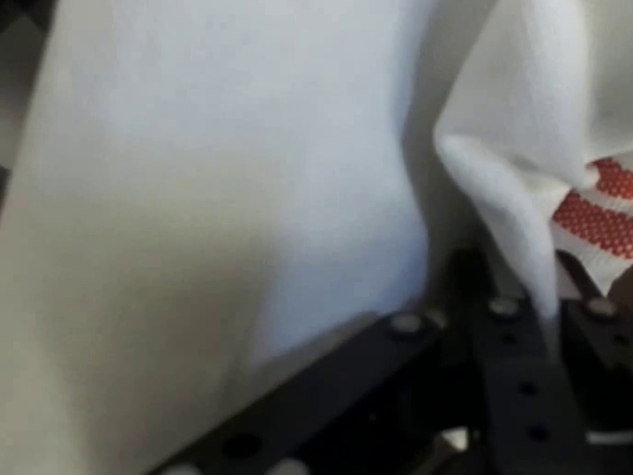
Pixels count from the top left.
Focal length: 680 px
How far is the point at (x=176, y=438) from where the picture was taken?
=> Roughly 13.4 centimetres
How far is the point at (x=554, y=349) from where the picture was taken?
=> Roughly 12.8 centimetres
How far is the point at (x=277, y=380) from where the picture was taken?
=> Roughly 14.0 centimetres
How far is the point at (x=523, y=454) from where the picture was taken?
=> Roughly 8.4 centimetres
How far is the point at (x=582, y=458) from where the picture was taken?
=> Roughly 8.2 centimetres
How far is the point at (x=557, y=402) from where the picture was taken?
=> Roughly 9.4 centimetres
